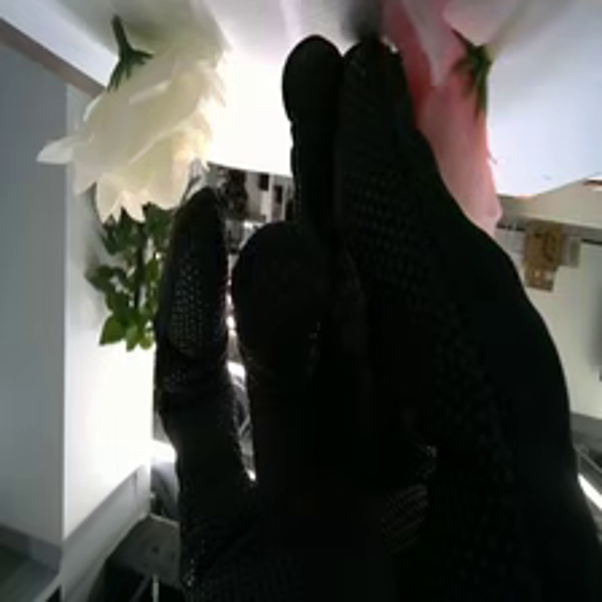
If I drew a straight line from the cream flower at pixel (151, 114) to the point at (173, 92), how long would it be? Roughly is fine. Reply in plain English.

Estimated: 1 centimetre.

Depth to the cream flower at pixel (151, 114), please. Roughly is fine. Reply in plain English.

The depth is 12 centimetres.

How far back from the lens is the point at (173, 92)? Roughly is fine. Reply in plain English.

I'd estimate 12 centimetres.

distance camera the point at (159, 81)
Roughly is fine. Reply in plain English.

Approximately 12 centimetres.

